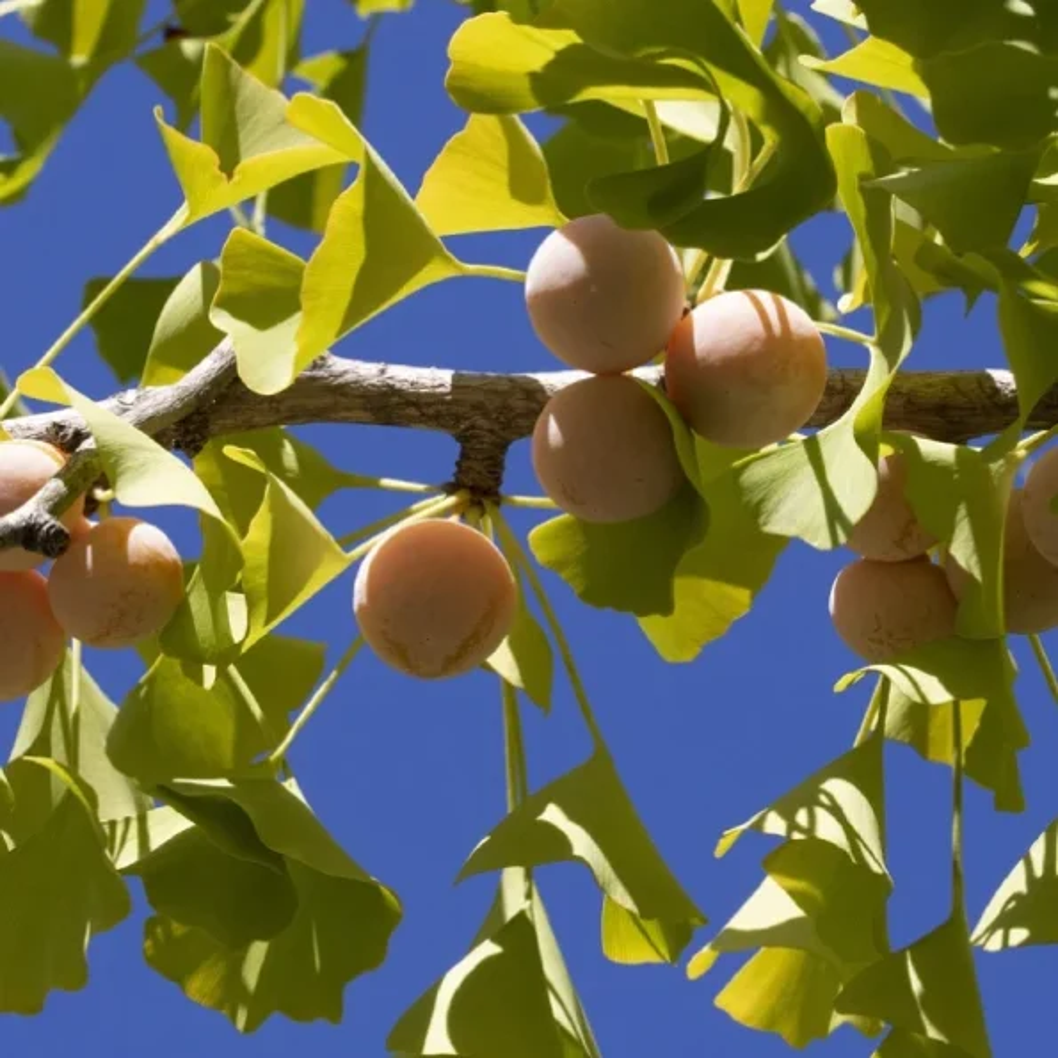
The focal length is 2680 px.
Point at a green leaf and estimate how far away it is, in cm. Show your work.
Pixel: (845, 445)
Opposite edges: (809, 541), (873, 150)
Span in the image = √((873 - 809)² + (541 - 150)²) = 396 px
Real span ≈ 5.6 cm
Distance from the camera = focal length × real span / span in the image = 2680 × 5.6 / 396 = 37.9 cm
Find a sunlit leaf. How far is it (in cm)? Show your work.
Pixel: (312, 932)
Opposite edges: (265, 781), (285, 1016)
Span in the image = √((285 - 265)² + (1016 - 781)²) = 236 px
Real span ≈ 4.0 cm
Distance from the camera = focal length × real span / span in the image = 2680 × 4.0 / 236 = 45.4 cm
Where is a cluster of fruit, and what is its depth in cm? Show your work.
Pixel: (628, 329)
Opposite edges: (539, 336), (824, 390)
Span in the image = √((824 - 539)² + (390 - 336)²) = 290 px
Real span ≈ 4.3 cm
Distance from the camera = focal length × real span / span in the image = 2680 × 4.3 / 290 = 39.7 cm
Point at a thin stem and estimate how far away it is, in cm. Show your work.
Pixel: (552, 623)
Opposite edges: (491, 504), (607, 751)
Span in the image = √((607 - 491)² + (751 - 504)²) = 273 px
Real span ≈ 4.7 cm
Distance from the camera = focal length × real span / span in the image = 2680 × 4.7 / 273 = 46.1 cm
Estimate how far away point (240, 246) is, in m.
0.404
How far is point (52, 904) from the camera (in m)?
0.464
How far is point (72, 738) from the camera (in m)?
0.491
